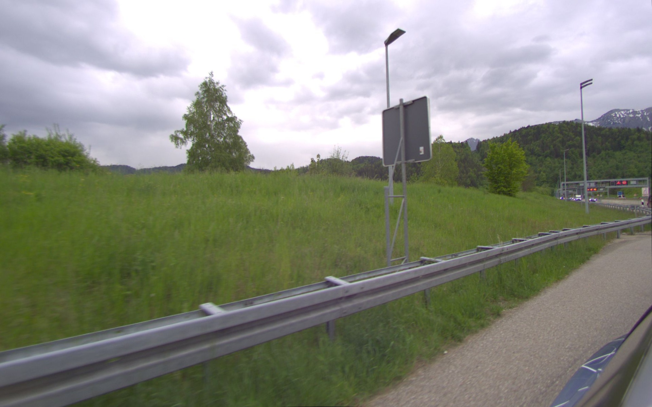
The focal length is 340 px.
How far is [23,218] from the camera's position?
4.75m

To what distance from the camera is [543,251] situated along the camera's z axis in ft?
25.4

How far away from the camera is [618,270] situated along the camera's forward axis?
717 centimetres

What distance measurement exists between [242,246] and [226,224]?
1.54 meters

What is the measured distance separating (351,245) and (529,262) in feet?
14.5

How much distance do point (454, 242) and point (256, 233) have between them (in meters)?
5.32

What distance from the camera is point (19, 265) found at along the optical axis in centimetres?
363

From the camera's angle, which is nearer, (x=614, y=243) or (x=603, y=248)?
(x=603, y=248)

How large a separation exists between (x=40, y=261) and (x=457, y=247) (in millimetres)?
8055

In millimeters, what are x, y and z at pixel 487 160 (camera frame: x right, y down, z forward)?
(17332, -3941, 35129)

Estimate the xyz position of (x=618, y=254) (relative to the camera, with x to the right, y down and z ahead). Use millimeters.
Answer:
(8230, 1475, 9333)

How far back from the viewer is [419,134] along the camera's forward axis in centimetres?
556

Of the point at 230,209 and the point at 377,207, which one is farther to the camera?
the point at 377,207

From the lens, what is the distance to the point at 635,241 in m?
12.2

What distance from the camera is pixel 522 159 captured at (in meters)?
34.6

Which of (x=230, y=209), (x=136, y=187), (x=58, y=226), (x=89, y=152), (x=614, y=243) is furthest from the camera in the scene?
(x=89, y=152)

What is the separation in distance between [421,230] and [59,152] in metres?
15.0

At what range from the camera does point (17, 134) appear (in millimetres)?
13293

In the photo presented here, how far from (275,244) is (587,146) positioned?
30736 millimetres

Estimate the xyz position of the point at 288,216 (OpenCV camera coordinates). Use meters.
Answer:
(-0.78, 0.39, 7.96)

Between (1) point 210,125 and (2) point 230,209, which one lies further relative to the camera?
(1) point 210,125

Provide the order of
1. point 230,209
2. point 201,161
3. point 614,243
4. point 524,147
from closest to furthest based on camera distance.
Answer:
point 230,209
point 614,243
point 201,161
point 524,147

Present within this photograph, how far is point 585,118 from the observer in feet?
88.1
